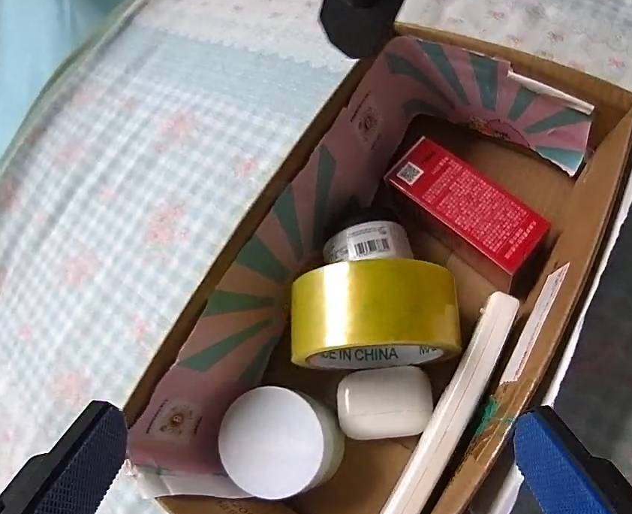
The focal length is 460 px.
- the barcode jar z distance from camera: 0.272 m.
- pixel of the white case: (387, 403)
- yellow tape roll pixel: (372, 309)
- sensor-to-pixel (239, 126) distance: 0.411 m.
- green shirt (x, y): Not in view.
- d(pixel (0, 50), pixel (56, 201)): 0.481 m.
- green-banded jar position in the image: Not in frame.
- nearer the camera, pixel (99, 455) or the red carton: Pixel (99, 455).
